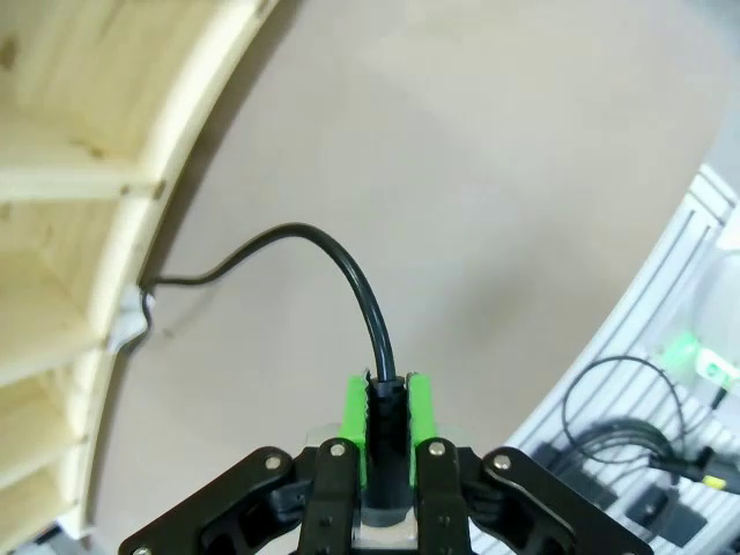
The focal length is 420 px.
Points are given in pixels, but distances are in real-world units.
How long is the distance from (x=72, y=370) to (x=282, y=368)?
0.940 ft

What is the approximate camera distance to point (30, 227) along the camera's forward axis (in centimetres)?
39.5

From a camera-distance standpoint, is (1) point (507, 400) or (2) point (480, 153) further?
(1) point (507, 400)

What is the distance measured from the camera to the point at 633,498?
17.62 inches

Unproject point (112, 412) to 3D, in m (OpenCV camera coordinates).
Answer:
(-0.375, 0.183, 0.509)

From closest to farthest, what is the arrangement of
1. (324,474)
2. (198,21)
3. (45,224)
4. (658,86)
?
(324,474), (658,86), (198,21), (45,224)

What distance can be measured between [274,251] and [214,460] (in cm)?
27.5

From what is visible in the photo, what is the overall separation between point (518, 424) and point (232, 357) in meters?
0.295

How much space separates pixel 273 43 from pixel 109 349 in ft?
1.256

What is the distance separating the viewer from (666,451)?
1.388 ft

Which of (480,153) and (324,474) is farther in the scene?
(480,153)

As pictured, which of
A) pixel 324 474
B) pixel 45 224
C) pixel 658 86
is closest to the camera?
pixel 324 474

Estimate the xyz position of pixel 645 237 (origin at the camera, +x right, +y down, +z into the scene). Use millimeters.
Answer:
(231, -41, 297)

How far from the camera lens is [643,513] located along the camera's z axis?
0.440 metres

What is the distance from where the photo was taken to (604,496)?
0.462 m

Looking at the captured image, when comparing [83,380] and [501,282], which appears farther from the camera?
[83,380]

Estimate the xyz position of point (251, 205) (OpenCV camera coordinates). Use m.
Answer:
(-0.117, -0.080, 0.393)

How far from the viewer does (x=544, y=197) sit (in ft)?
1.045

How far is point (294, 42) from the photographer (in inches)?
14.05

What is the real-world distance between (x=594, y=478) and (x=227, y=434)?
1.565ft

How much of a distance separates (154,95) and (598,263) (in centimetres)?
42.5

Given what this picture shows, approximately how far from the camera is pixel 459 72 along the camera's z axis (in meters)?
0.321

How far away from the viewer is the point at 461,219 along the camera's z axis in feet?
1.117
